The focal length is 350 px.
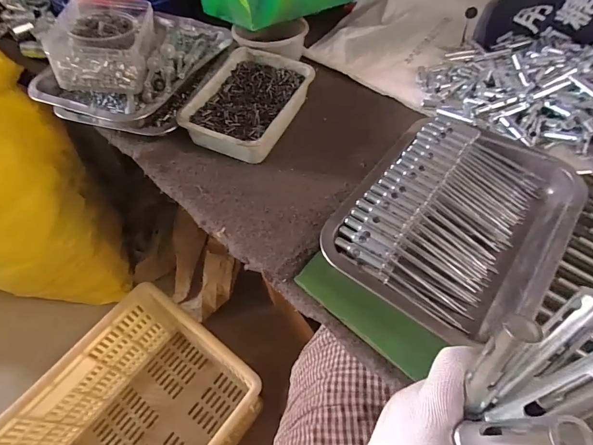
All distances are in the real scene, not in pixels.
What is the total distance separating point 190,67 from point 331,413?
18.54 inches

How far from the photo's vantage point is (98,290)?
0.908m

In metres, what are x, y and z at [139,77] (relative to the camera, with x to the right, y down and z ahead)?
(-0.195, -0.180, 0.428)

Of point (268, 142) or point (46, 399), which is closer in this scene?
point (268, 142)

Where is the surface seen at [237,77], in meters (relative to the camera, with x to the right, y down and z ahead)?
(-0.086, -0.209, 0.508)

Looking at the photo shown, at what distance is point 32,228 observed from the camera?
685 millimetres

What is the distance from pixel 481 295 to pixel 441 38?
1.479 ft

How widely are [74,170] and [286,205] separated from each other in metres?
0.589

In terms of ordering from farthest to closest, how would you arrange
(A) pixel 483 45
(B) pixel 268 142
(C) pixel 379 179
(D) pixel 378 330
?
(A) pixel 483 45, (B) pixel 268 142, (C) pixel 379 179, (D) pixel 378 330

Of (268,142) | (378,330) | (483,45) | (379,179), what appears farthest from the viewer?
(483,45)

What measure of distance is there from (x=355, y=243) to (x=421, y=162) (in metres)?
0.124

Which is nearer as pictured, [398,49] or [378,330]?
[378,330]

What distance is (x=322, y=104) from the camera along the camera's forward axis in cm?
51.4

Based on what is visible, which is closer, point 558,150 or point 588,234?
point 588,234

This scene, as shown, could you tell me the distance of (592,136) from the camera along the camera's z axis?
0.451m

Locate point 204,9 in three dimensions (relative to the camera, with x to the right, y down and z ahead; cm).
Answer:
(-15.4, -35.5, 58.1)

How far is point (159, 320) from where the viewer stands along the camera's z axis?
0.856 meters

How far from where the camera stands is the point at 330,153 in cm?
47.0

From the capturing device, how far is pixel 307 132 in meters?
0.486

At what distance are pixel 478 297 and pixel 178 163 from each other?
36.7 cm

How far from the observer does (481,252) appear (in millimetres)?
362

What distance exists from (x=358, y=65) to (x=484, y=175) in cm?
27.8

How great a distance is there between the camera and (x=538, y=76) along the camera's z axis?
0.481 m
